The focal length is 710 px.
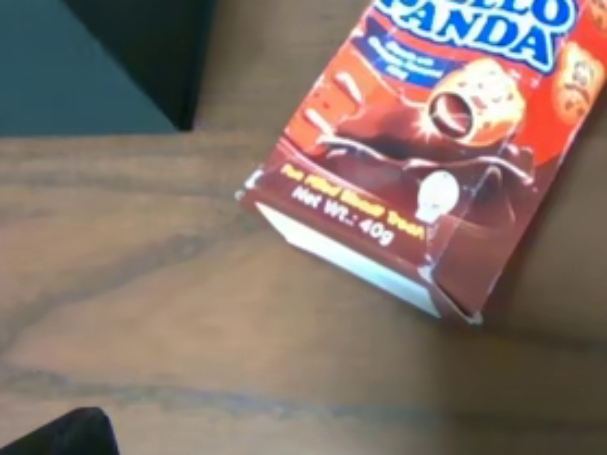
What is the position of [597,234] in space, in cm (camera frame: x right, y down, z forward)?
(8.8, 0.2, 20.0)

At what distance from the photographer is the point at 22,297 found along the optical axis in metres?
0.243

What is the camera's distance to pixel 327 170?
18.4cm

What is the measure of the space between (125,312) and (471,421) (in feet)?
0.362

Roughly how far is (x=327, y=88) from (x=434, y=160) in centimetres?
3.8

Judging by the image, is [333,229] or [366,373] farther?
[366,373]

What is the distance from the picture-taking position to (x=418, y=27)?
19.3 centimetres

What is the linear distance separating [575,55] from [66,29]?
5.27 inches

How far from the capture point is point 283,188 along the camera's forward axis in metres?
0.186

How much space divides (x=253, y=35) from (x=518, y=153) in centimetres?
12.0

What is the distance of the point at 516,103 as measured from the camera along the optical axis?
0.174 m

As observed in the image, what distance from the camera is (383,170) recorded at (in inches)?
7.04

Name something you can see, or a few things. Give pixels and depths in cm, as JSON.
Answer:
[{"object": "Hello Panda box", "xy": [466, 64], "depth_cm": 18.1}]

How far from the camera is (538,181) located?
180mm

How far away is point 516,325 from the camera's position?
0.197 metres

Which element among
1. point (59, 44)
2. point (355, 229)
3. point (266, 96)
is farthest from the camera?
point (266, 96)

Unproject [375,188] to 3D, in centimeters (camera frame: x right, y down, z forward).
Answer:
(1.8, -1.0, 17.8)

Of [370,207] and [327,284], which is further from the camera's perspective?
[327,284]
